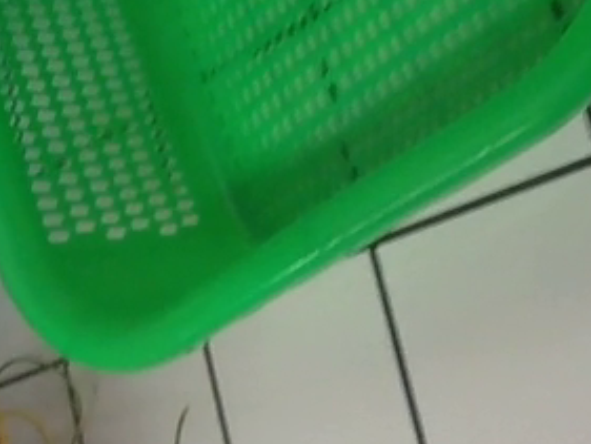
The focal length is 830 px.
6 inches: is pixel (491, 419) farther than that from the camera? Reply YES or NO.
YES
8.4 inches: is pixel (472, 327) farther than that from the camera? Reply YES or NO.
YES
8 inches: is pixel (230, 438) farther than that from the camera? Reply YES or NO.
YES
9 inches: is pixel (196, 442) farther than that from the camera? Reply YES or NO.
YES
